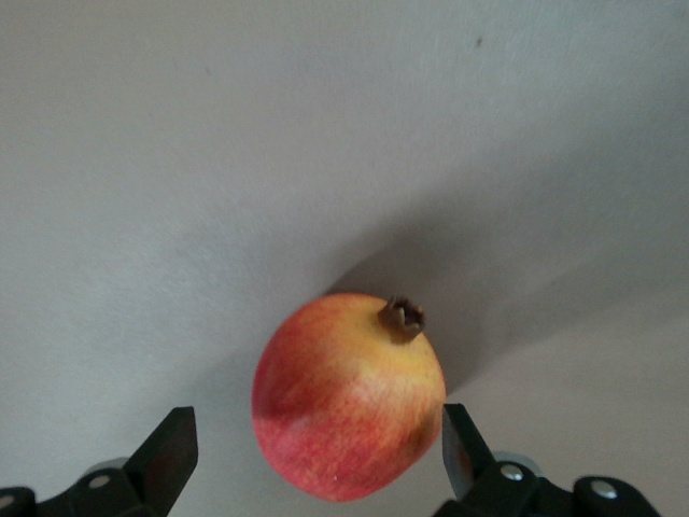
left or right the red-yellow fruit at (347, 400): Right.
